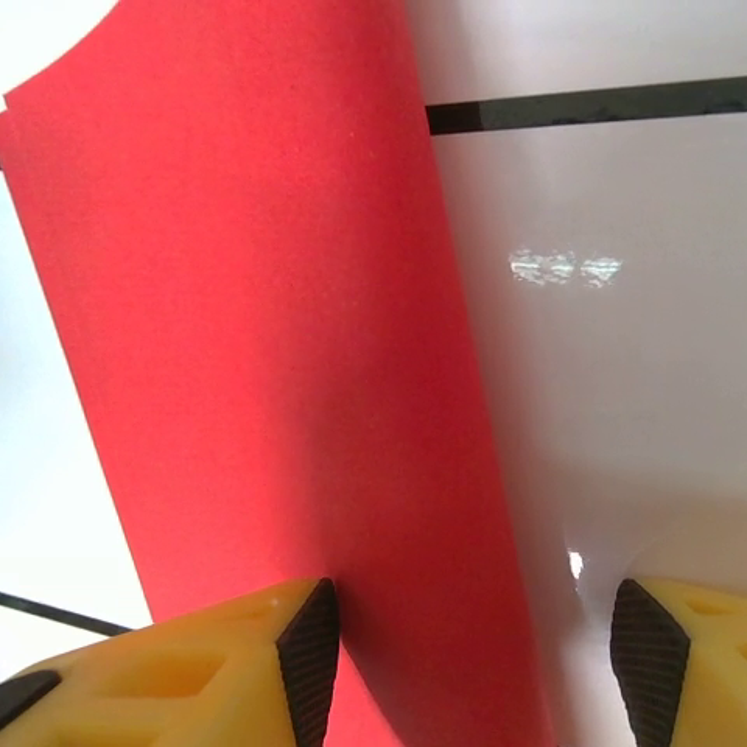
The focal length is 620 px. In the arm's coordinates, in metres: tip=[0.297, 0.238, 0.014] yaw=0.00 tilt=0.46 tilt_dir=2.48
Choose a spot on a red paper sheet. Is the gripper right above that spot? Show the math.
Red paper sheet: at (220, 167)
Where the gripper would land: (480, 607)
Gap right in the picture ~ -0.039 m
Gap up in the picture ~ 0.067 m
Picture right, in the arm's axes = (cos(yaw), sin(yaw)) = (cos(0.00), sin(0.00)) = (1.000, 0.000)
Picture up, in the arm's axes = (-sin(yaw), cos(yaw)) = (0.000, 1.000)
Move = gap right * picture right + gap up * picture up = -0.039 * (1.000, 0.000) + 0.067 * (0.000, 1.000) = (-0.039, 0.067) m
Goal = tip + move = (0.297, 0.238) + (-0.039, 0.067) = (0.258, 0.305) m
Length of the move = sqrt((-0.039)**2 + 0.067**2) = 0.078 m
Lined up (within 0.02 m)? 0.078 >= 0.02, so no
